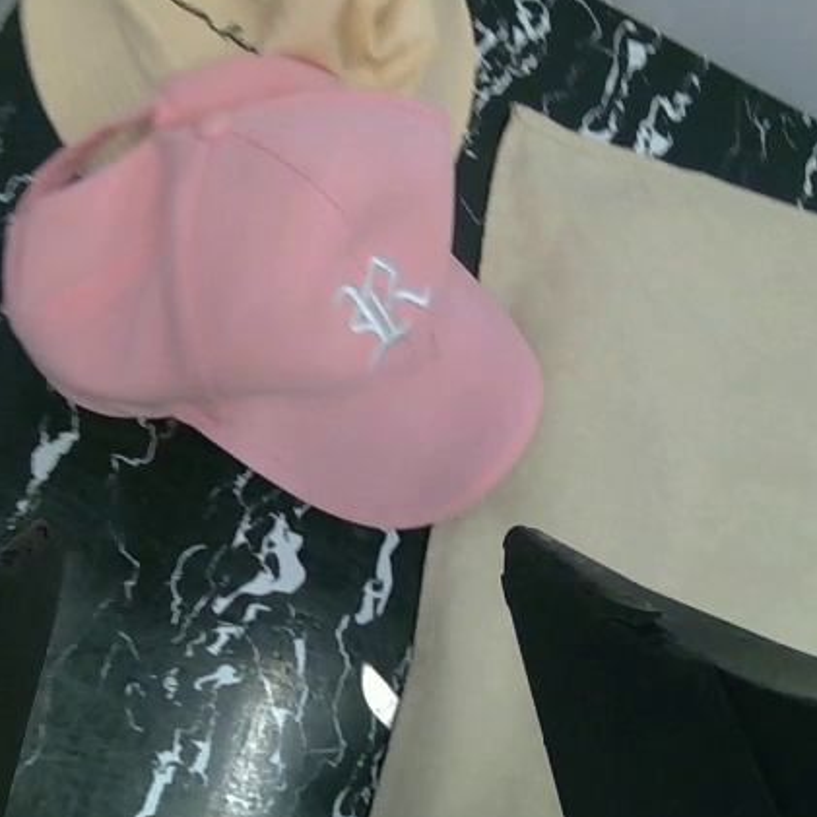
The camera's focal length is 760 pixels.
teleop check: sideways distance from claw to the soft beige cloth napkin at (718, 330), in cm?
The left/right displacement of the soft beige cloth napkin at (718, 330) relative to the tool tip is 26.3 centimetres to the right.

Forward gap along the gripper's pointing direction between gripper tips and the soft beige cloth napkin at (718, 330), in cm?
Projected onto the approach axis, the distance from the fingertips to the soft beige cloth napkin at (718, 330) comes to 28.0 centimetres.

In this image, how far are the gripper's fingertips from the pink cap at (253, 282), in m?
The distance separating the pink cap at (253, 282) from the fingertips is 0.163 metres.

